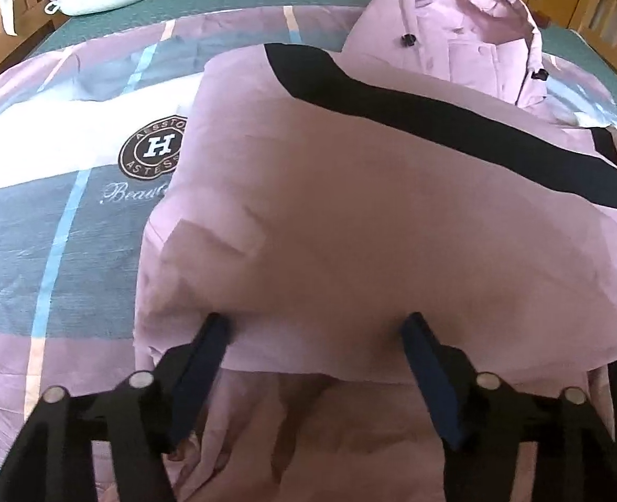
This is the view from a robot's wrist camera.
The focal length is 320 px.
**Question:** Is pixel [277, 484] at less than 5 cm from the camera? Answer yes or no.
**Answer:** No

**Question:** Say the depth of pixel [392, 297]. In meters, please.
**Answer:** 0.119

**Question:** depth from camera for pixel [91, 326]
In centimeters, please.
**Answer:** 17.0

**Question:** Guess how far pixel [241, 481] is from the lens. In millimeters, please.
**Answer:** 102

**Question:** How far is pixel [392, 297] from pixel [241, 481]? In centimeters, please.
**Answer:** 9.6

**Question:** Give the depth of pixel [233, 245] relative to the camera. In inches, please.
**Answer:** 4.8

